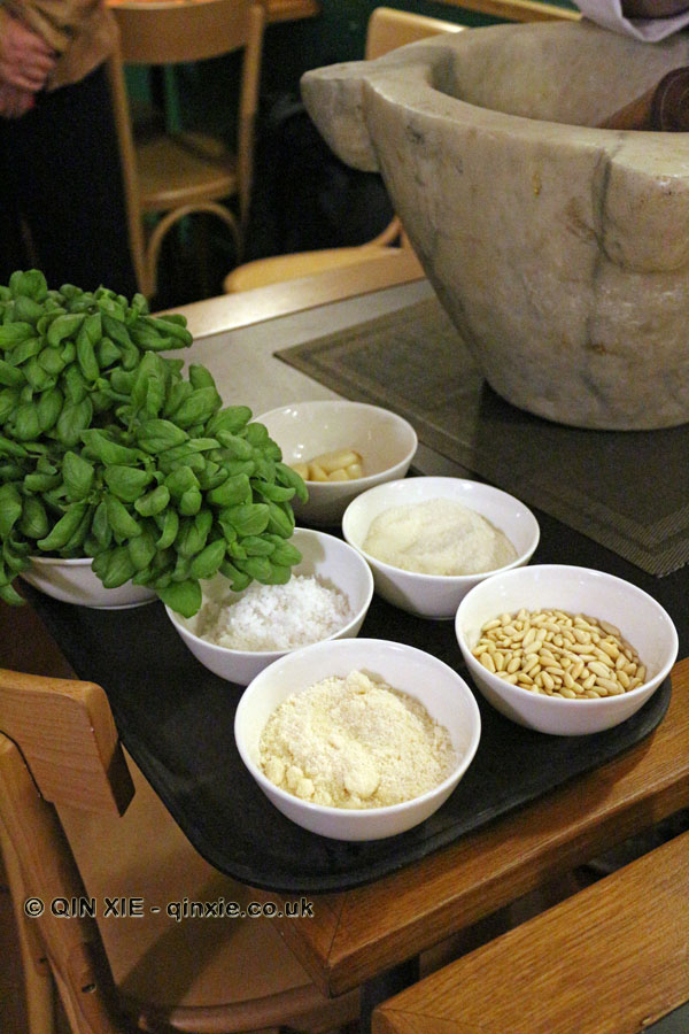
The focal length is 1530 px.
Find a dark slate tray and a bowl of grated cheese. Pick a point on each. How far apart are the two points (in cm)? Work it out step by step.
Dark slate tray: pixel (224, 788), depth ~ 76.3 cm
Bowl of grated cheese: pixel (358, 735), depth ~ 76.3 cm
Gap across the image ~ 7.2 cm
Depth gap = 76.3 - 76.3 = 0.0 cm
Distance = sqrt(gap across the image**2 + depth gap**2) = sqrt(7.2**2 + 0.0**2) = 7.2 cm
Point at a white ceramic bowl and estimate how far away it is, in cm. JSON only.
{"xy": [384, 669], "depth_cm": 79.2}
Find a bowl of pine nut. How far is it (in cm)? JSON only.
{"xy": [565, 647], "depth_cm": 80.5}
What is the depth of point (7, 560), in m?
0.825
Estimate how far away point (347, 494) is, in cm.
93.9
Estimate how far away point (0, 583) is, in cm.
82.0
